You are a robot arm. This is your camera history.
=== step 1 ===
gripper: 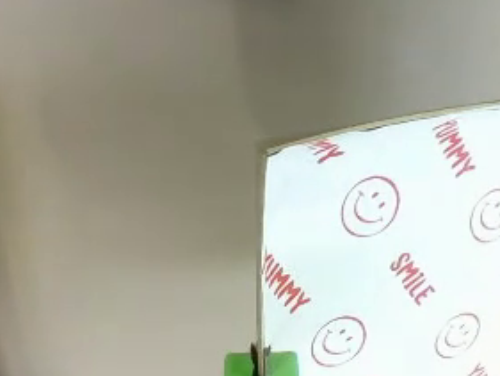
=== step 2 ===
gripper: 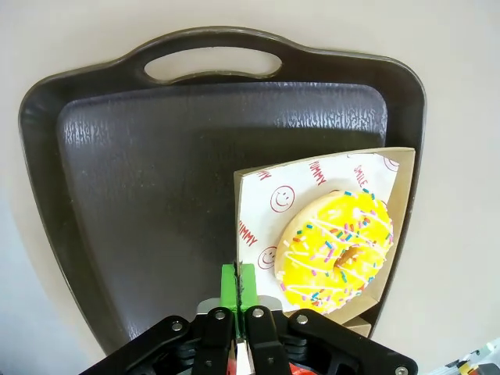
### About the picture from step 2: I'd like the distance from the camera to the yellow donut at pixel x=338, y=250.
From where the picture was taken, the yellow donut at pixel x=338, y=250 is about 17.0 cm away.

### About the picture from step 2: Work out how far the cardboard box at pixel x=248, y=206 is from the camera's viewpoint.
The camera sees the cardboard box at pixel x=248, y=206 at a depth of 15.4 cm.

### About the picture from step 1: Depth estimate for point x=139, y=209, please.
Relative to the camera, point x=139, y=209 sits at a depth of 36.3 cm.

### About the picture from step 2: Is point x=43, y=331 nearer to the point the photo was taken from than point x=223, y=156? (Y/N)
N

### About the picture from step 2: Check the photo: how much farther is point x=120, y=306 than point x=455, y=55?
From the viewpoint, point x=120, y=306 is farther than point x=455, y=55 by approximately 7.3 cm.

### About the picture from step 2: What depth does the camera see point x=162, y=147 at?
The camera sees point x=162, y=147 at a depth of 19.5 cm.

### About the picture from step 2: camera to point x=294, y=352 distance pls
Looking through the camera, point x=294, y=352 is about 9.3 cm away.

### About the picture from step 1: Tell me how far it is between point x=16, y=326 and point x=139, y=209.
The estimated distance from point x=139, y=209 to point x=16, y=326 is 11.3 cm.

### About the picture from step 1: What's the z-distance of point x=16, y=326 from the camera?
The image puts point x=16, y=326 at a depth of 38.1 cm.

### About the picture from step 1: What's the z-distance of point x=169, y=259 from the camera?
Point x=169, y=259 is at a depth of 37.3 cm.

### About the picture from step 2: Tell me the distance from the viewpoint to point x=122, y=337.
Point x=122, y=337 appears at a camera distance of 27.0 cm.

